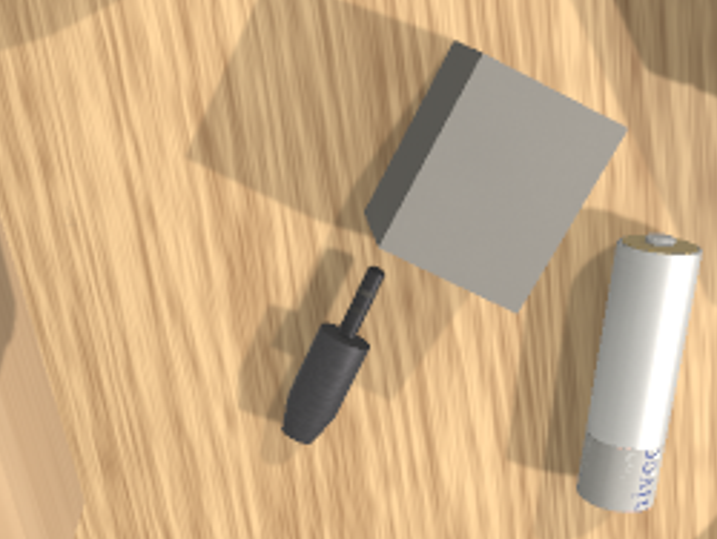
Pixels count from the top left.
[request] Which has the larger depth value, the block at x=488, y=176 or the surface at x=402, y=420?
[reply] surface at x=402, y=420
[request] Please compute the straight-line distance between the surface at x=159, y=334 and the plug at x=331, y=368. (Unit: centimetres) Round it. Leave out the unit.
[reply] 3
[request] What is the distance between the camera and the surface at x=12, y=299 in centimetres? Round it. Leave out the unit.
[reply] 19
